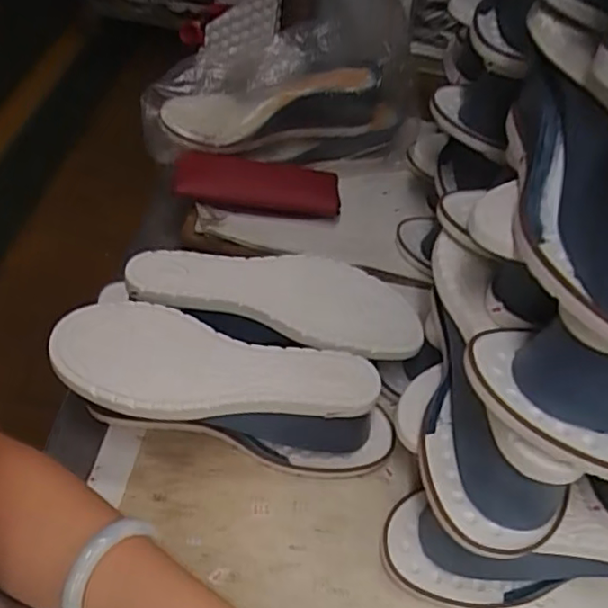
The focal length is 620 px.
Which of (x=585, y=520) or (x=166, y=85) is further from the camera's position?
(x=166, y=85)

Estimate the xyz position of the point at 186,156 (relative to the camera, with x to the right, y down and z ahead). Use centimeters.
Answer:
(-12.3, -15.2, 64.8)

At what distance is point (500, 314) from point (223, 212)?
32.2 cm

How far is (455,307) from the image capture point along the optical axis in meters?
0.41

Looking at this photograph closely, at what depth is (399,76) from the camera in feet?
2.13

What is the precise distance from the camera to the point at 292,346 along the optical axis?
0.45m

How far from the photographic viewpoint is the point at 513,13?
19.38 inches

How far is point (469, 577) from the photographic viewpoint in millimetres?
401

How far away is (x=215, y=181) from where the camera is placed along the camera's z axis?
63.4 cm

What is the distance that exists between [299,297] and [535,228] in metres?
0.20

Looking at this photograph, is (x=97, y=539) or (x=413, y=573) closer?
(x=97, y=539)

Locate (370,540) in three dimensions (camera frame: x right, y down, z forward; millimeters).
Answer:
(45, 162, 414)

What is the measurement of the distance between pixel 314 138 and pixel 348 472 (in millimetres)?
377

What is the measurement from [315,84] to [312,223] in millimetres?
132

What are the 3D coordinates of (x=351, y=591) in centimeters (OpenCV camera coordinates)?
(3.1, 18.8, 39.2)

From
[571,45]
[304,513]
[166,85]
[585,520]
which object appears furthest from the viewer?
[166,85]

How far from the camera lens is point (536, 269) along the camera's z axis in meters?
0.31

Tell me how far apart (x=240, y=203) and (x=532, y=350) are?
1.194 ft

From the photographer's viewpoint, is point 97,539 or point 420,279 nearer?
point 97,539

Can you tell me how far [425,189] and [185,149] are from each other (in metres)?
0.26

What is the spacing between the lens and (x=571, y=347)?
318 mm

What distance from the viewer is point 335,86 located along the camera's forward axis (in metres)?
0.64

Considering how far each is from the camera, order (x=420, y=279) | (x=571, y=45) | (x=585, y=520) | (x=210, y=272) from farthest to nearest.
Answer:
(x=420, y=279), (x=210, y=272), (x=585, y=520), (x=571, y=45)
